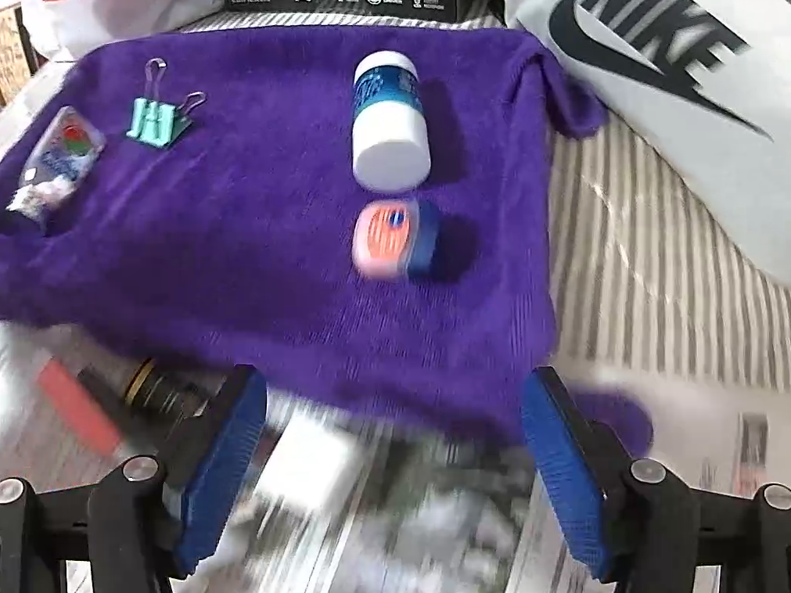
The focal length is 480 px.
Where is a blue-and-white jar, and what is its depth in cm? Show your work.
Position in the image: (388, 117)
Opposite edges: (352, 122), (426, 122)
Apparent span = 426 - 352 = 74 px
True span ≈ 3.5 cm
Depth = focal length · true span / apparent span = 480 · 3.5 / 74 = 22.7 cm
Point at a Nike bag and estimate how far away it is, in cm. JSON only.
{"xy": [735, 30], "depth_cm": 15.3}
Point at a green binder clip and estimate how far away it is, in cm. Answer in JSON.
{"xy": [157, 121], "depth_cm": 26.7}
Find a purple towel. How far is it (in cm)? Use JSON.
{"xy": [259, 234], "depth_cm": 22.5}
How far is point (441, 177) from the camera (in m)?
0.24
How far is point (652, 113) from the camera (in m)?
0.21
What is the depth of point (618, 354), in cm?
18.1
